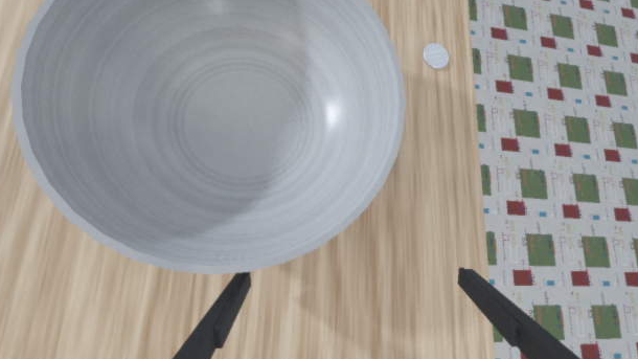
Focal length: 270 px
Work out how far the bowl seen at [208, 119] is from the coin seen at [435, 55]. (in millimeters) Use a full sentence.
The distance of the bowl seen at [208, 119] from the coin seen at [435, 55] is about 158 millimeters.
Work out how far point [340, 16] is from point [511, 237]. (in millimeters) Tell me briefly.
The distance of point [340, 16] from point [511, 237] is about 1280 millimeters.
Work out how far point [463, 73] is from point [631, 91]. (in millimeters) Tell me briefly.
The distance of point [463, 73] from point [631, 91] is about 1933 millimeters.
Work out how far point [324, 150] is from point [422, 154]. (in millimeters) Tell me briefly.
The distance of point [324, 150] from point [422, 154] is about 68 millimeters.
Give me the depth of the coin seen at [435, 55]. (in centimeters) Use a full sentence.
Looking through the camera, the coin seen at [435, 55] is about 18.8 centimeters away.
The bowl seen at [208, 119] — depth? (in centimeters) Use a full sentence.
In camera coordinates, the bowl seen at [208, 119] has a depth of 15.2 centimeters.
